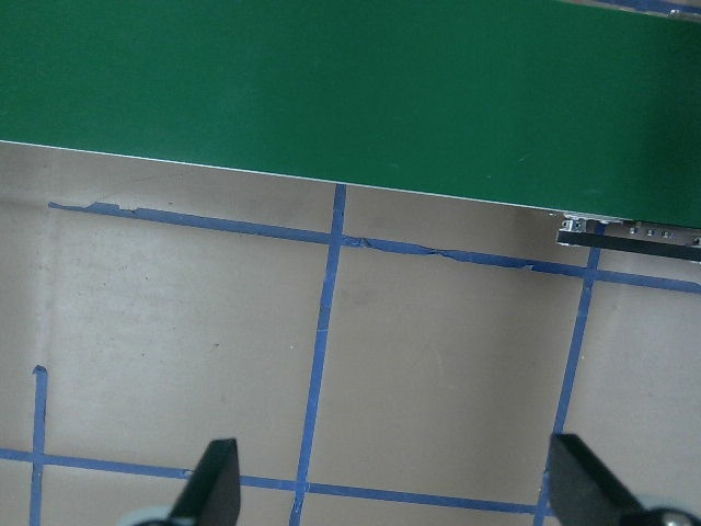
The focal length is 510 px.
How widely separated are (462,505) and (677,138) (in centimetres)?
37.9

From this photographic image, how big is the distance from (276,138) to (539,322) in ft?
0.961

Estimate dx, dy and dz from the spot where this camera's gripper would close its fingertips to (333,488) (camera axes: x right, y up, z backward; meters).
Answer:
(-0.030, -0.160, -0.332)

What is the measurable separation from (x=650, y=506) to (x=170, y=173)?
1.856ft

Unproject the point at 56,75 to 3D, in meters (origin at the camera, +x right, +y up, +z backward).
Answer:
(-0.211, 0.134, -0.361)

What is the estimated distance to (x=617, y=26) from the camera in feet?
1.222

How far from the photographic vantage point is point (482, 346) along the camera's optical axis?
478mm

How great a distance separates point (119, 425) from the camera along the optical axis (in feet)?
1.556

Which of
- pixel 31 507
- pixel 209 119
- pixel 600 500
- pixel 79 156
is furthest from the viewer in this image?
pixel 31 507

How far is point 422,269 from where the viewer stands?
465 millimetres

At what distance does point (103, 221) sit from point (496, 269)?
354mm

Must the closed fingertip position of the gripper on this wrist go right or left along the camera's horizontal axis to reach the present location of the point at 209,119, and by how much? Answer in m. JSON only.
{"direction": "left", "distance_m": 0.115}

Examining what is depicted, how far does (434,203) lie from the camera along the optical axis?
0.457 metres

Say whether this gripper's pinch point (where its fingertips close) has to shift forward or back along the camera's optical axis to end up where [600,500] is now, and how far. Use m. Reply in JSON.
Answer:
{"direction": "back", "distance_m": 0.046}

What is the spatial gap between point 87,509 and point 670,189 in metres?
0.586

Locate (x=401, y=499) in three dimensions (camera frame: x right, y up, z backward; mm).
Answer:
(47, -230, -497)

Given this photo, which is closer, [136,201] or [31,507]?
[136,201]

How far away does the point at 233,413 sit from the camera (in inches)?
18.80

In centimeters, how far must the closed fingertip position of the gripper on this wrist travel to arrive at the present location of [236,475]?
4.8

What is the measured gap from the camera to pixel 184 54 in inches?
14.30

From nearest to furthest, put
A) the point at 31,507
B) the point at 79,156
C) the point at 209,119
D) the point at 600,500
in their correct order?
the point at 600,500
the point at 209,119
the point at 79,156
the point at 31,507

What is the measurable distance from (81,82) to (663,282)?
1.703 feet

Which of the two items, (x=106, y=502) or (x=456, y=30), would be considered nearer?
(x=456, y=30)

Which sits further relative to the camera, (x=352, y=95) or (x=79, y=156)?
(x=79, y=156)

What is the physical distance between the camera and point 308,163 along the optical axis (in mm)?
375

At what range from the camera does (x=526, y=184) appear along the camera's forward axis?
15.14 inches

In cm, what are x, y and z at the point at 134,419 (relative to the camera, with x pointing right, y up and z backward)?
(-20.4, -14.5, -47.4)
